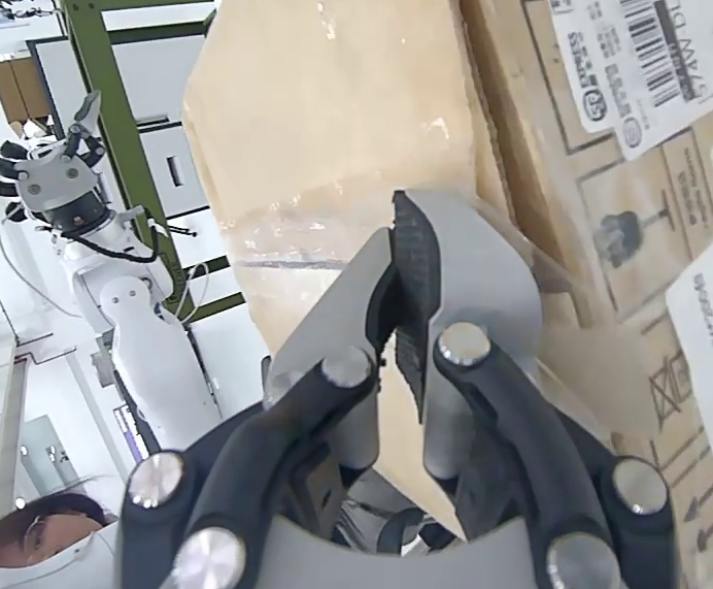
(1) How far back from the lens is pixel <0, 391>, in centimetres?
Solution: 614.6cm
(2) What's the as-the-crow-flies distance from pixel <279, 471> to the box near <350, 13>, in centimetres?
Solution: 10.6cm
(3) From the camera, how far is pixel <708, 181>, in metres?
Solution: 0.116m
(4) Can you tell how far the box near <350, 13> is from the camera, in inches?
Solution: 4.7in
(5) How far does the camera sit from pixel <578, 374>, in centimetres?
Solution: 10.7cm
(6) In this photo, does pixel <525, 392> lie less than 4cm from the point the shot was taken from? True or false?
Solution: false
